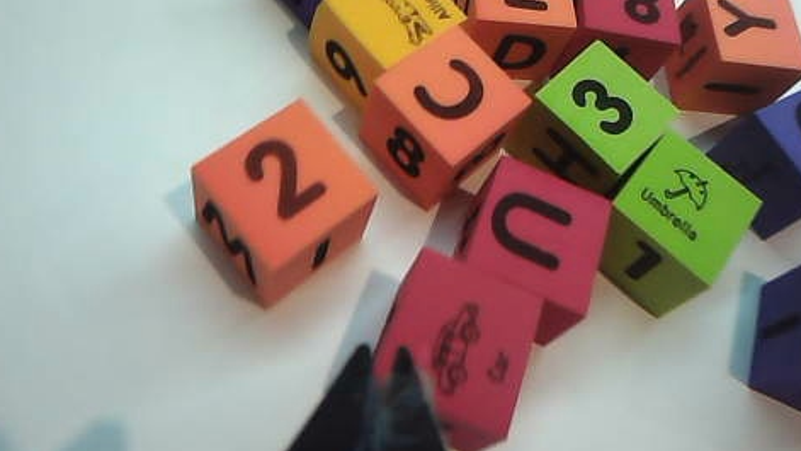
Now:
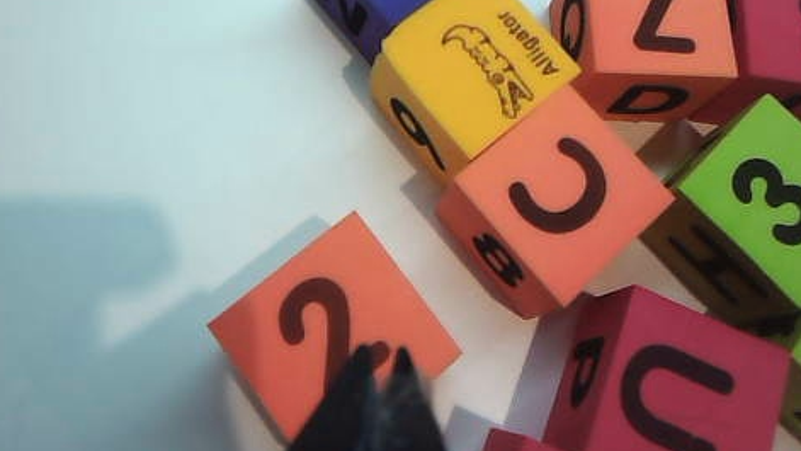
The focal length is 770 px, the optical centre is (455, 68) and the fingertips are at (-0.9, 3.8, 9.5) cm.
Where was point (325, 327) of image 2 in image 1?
[278, 172]
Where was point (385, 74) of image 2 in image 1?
[323, 17]
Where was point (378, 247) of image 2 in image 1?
[318, 122]
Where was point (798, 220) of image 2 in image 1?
[618, 119]
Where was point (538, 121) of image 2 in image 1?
[435, 47]
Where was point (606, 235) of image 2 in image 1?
[484, 123]
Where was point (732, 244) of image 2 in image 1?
[571, 132]
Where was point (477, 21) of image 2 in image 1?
out of view
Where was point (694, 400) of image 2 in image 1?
[543, 228]
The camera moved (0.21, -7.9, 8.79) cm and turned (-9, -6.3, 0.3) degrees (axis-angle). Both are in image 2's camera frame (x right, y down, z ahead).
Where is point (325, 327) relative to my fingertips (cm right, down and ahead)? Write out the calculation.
Same point in image 1: (278, 172)
Lens distortion: small
Corrected for the turn = (278, 172) rotated by (9, 6.3, -0.3) degrees = (367, 50)
Disparity in y = 50 - 327 = -277 px
Pixels from centre = 50 - 68 = -18 px
Depth = (focal length * move down - pixels from centre * move ahead) / disparity = (770 * (-7.9) - (-18) * 8.79) / (-277) = (-6083 - (-158.22)) / (-277) = -5924.78 / (-277) = 21.4 cm
Right of the camera = (x - centre x) * depth / focal length = (325 - 455) * 21.4 / 770 = -3.6 cm
Down from the camera = (y - centre y) * depth / focal length = (327 - 68) * 21.4 / 770 = 7.2 cm
From the fingertips = (right, down, depth) - fingertips = (-3.6, 7.2, 21.4) - (-0.9, 3.8, 9.5) = (-2.7, 3.4, 11.9) cm
Would the fingertips close on that exact spot? no
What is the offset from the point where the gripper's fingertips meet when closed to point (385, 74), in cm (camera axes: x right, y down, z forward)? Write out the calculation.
Same point in image 1: (323, 17)
Lens distortion: small
Corrected for the turn = (323, 17) rotated by (9, 6.3, -0.3) degrees = (406, -105)
Disparity in y = -105 - 74 = -179 px
Pixels from centre = -105 - 68 = -173 px
Depth = (focal length * move down - pixels from centre * move ahead) / disparity = (770 * (-7.9) - (-173) * 8.79) / (-179) = (-6083 - (-1520.67)) / (-179) = -4562.33 / (-179) = 25.5 cm
Right of the camera = (x - centre x) * depth / focal length = (385 - 455) * 25.5 / 770 = -2.3 cm
Down from the camera = (y - centre y) * depth / focal length = (74 - 68) * 25.5 / 770 = 0.2 cm
From the fingertips = (right, down, depth) - fingertips = (-2.3, 0.2, 25.5) - (-0.9, 3.8, 9.5) = (-1.4, -3.6, 16.0) cm
Would the fingertips close on that exact spot? no
